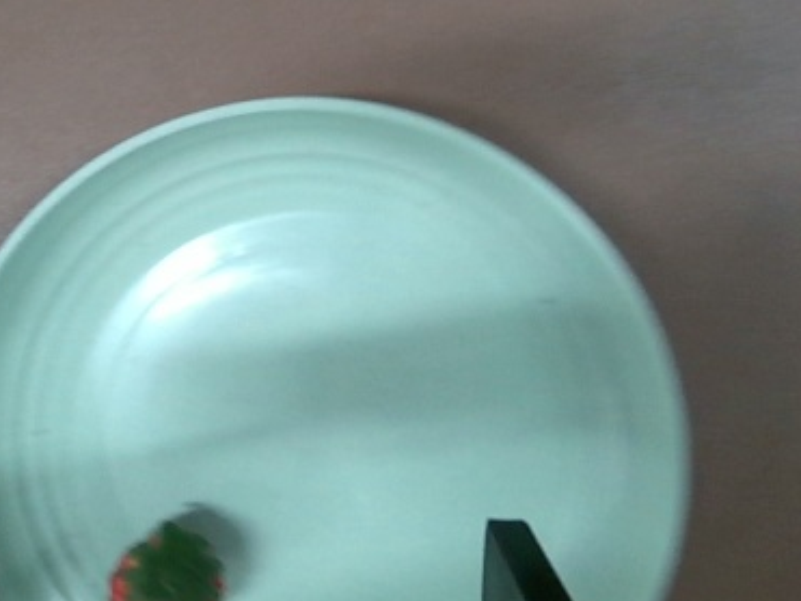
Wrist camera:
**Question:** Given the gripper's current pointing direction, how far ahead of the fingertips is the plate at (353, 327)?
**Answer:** Around 0.077m to go.

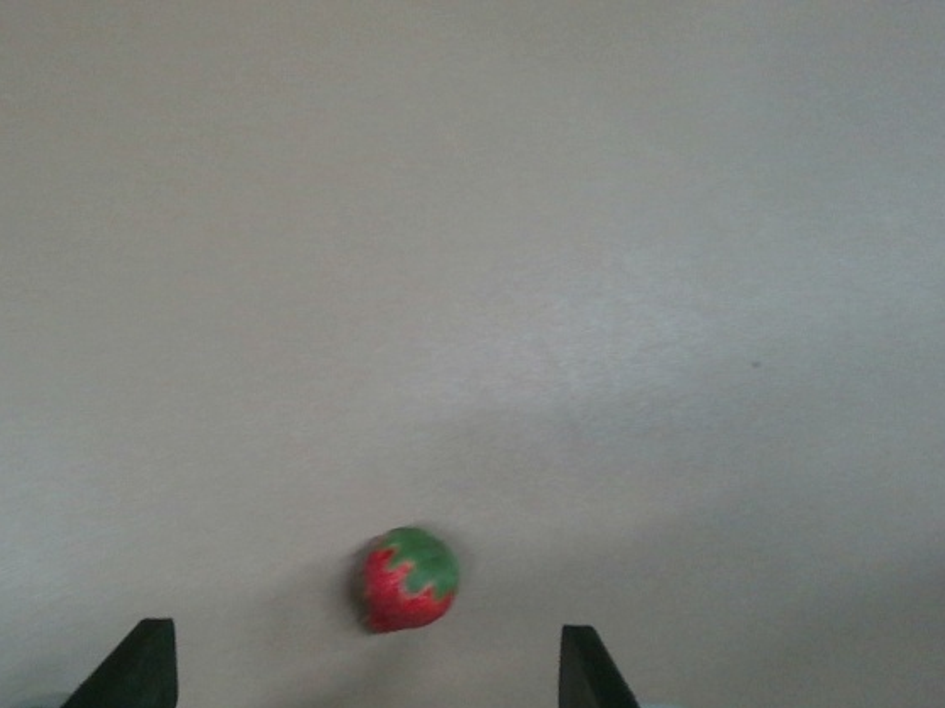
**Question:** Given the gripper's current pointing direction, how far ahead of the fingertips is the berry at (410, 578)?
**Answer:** Around 0.039m to go.

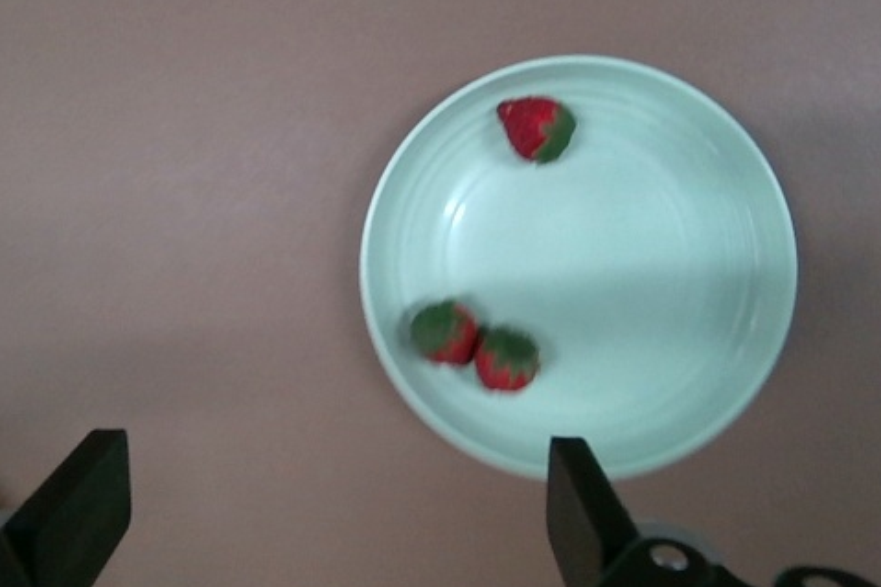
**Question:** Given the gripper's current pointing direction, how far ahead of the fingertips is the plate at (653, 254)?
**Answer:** Around 0.185m to go.

